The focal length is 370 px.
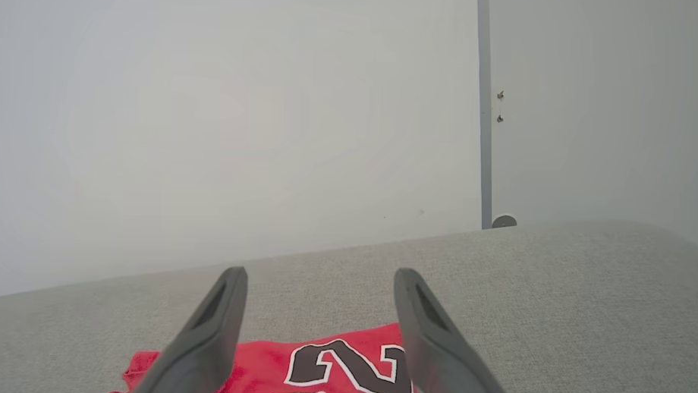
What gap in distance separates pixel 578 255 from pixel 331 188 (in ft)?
1.245

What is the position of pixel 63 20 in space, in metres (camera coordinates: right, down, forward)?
(-0.445, -0.277, 0.573)

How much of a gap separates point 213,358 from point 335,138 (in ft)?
1.835

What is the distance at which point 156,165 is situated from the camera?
0.646m

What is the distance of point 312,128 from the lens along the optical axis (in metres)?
0.618

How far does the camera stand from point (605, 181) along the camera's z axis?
63.3cm

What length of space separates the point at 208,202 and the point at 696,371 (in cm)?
64.8

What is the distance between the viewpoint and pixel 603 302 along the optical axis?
0.978 ft

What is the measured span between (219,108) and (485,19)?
41.3 centimetres

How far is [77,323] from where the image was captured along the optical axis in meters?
0.403

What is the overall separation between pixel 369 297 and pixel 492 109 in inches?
15.66

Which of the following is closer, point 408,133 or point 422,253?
point 422,253

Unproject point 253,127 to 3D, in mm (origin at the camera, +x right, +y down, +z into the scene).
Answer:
(-156, -114, 621)

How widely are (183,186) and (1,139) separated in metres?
0.350

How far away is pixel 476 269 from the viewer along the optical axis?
1.203 ft

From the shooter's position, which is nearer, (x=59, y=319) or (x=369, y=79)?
(x=59, y=319)

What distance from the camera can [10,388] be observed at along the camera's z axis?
0.993ft

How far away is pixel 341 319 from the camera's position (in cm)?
32.0

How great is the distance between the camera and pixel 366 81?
59.4 centimetres

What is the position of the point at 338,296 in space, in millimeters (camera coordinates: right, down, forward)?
(-10, 96, 355)
